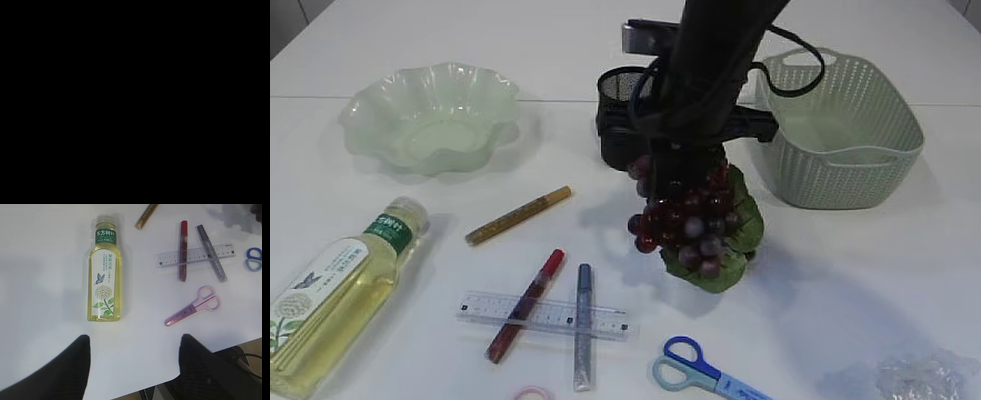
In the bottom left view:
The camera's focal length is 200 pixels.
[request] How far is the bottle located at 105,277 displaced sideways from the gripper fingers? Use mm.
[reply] Left 49 millimetres
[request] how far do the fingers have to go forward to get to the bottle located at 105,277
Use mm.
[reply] 239 millimetres
